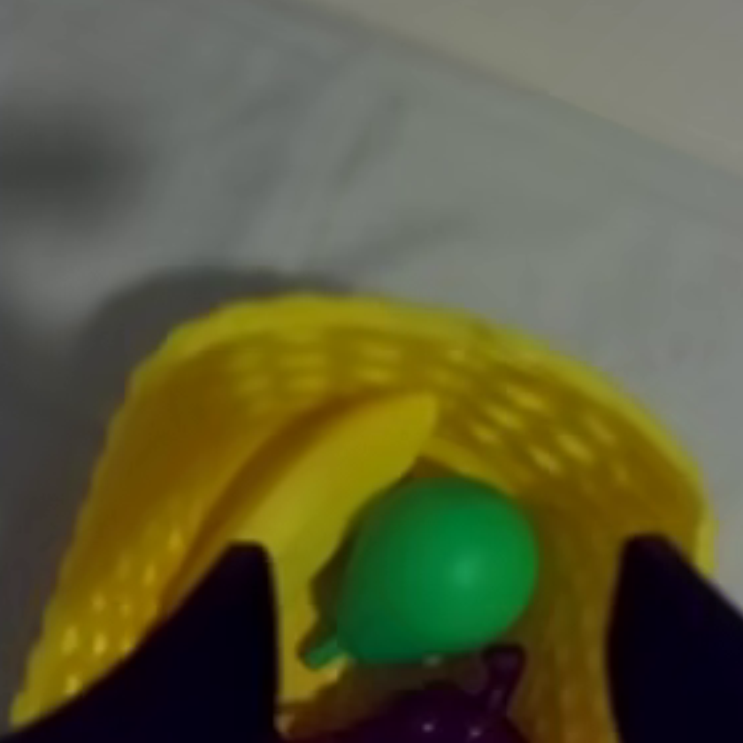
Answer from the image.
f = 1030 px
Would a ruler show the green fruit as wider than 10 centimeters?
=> No
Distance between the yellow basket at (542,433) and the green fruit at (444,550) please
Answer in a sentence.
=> The 3D distance between the yellow basket at (542,433) and the green fruit at (444,550) comes to 5.3 centimeters.
